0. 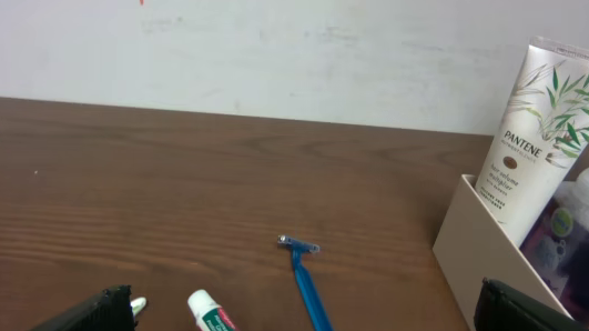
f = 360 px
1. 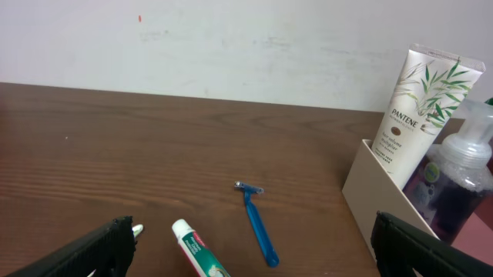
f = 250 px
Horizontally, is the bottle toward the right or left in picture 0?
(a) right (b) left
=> (a) right
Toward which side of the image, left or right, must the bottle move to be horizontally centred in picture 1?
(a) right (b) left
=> (b) left
